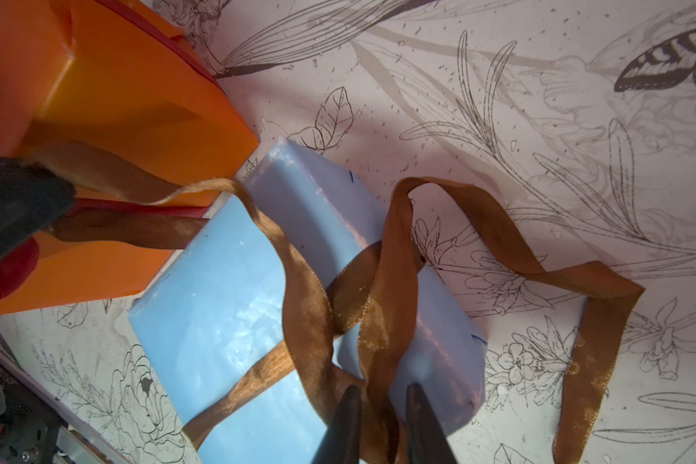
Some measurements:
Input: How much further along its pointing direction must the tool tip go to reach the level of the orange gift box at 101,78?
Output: Approx. 8 cm.
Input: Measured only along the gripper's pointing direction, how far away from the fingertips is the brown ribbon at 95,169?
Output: The brown ribbon at 95,169 is 5 cm ahead.
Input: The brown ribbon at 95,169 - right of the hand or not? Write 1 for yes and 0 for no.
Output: 0
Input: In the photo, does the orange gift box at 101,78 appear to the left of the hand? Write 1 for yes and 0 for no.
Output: 1
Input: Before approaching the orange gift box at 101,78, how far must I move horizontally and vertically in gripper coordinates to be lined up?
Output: Shift 13 cm to the left and 9 cm up.
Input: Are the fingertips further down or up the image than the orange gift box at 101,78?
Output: The fingertips are further down in the image.
